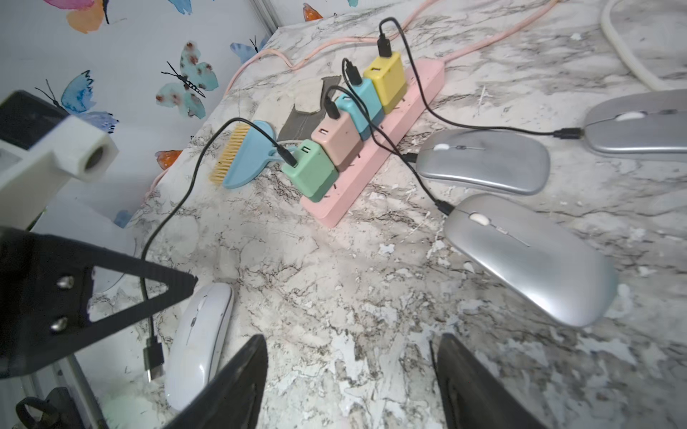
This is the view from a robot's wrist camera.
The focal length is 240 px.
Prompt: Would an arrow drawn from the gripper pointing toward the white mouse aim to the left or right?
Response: left

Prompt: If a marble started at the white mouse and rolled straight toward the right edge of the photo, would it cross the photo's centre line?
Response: yes

